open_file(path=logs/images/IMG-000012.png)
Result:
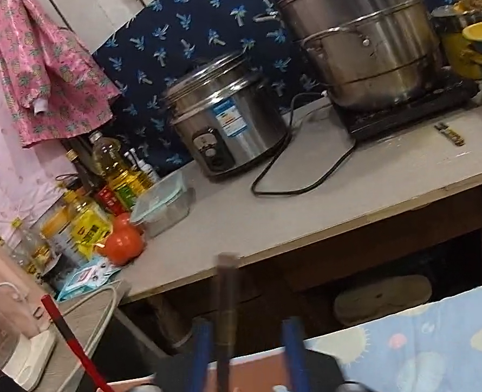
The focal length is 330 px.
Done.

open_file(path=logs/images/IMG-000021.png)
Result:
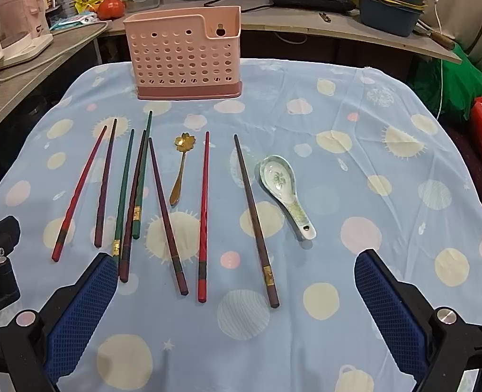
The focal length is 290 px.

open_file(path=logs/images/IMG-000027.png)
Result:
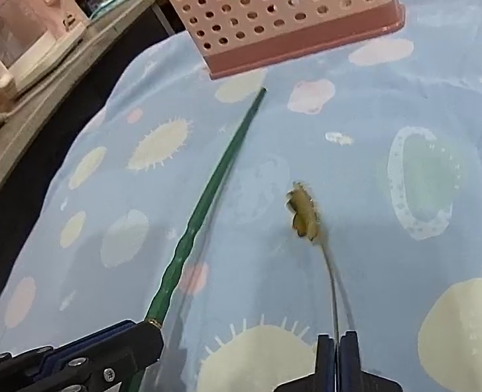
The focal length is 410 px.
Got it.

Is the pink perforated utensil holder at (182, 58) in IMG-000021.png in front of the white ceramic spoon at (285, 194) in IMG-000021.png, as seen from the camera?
no
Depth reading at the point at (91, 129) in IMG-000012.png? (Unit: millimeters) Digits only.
1014
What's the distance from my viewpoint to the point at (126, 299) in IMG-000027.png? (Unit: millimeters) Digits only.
240
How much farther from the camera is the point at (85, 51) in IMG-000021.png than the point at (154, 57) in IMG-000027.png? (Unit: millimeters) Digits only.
211
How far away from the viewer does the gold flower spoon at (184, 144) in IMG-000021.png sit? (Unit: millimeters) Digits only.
385
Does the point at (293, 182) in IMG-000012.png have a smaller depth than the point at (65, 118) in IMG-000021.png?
no
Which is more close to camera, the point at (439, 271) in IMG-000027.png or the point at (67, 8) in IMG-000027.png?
point at (439, 271) in IMG-000027.png
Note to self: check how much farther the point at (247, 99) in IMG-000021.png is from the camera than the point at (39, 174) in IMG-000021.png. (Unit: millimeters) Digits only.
105
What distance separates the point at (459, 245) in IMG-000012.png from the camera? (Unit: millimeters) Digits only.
800
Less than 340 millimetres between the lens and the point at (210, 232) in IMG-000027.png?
yes
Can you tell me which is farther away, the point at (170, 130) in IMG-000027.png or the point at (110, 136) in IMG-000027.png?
point at (110, 136) in IMG-000027.png
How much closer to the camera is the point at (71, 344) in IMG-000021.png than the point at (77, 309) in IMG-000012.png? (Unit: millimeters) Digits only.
534
